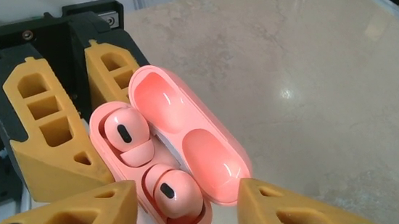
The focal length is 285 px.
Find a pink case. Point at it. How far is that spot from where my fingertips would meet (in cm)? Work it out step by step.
Where the fingertips would meet: at (192, 198), depth: about 9.4 cm
Pink case: at (199, 149), depth: about 10.3 cm
Ahead = object depth - fingertip depth = 10.3 - 9.4 = 0.9 cm
Right of the fingertips: about 0.3 cm
Down from the fingertips: about -1.4 cm
Total distance = sqrt(ahead^2 + right^2 + down^2) = sqrt(0.9^2 + 0.3^2 + (-1.4)^2) = 1.7 cm
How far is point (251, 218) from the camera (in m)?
0.076
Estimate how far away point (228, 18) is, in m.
0.593
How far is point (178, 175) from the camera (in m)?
0.095
